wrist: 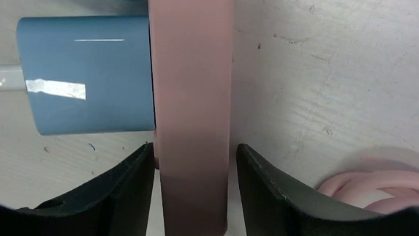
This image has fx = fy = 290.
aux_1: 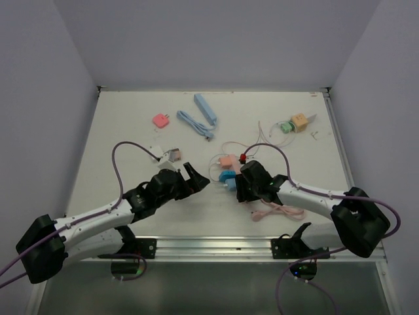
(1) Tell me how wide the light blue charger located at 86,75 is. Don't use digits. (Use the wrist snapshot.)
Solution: two inches
